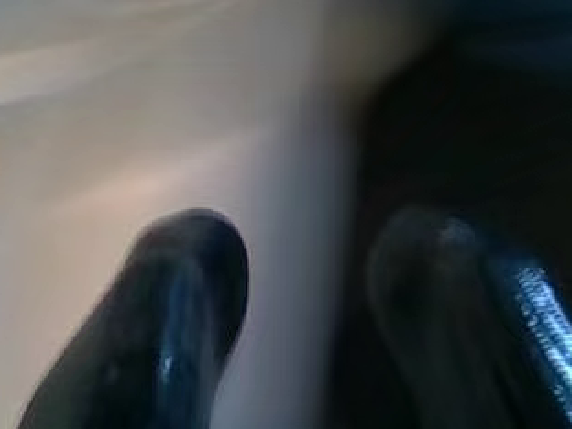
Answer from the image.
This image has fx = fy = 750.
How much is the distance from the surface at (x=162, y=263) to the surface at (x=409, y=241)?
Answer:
Approximately 2.9 centimetres
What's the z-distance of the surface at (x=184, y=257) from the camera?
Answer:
Approximately 8.2 centimetres
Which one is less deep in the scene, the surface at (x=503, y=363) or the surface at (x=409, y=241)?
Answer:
The surface at (x=503, y=363)
